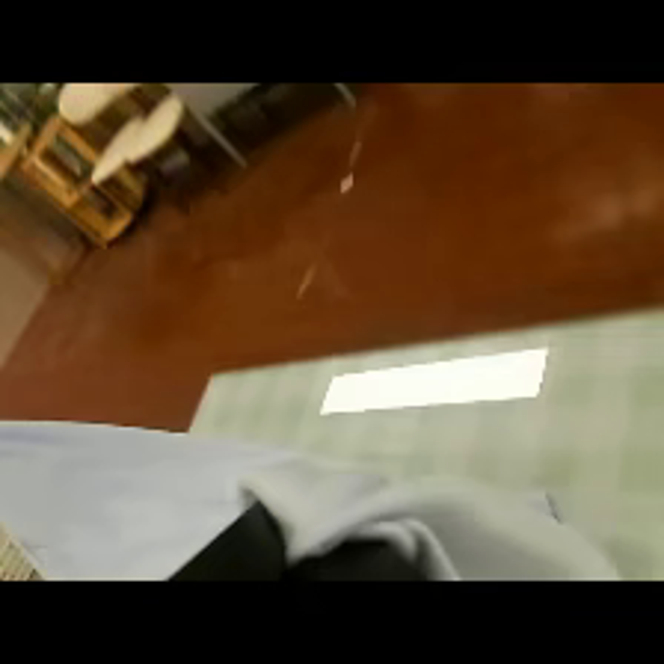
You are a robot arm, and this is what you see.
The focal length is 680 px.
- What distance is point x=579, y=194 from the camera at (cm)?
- 151.9 centimeters
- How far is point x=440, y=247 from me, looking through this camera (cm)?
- 175.4 centimeters
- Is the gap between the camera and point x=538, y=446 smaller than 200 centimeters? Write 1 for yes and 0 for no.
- 1
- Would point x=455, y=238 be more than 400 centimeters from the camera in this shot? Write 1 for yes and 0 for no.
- 0
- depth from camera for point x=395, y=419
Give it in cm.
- 76.7 centimeters
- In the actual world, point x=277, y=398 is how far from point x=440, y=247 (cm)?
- 98.7 centimeters
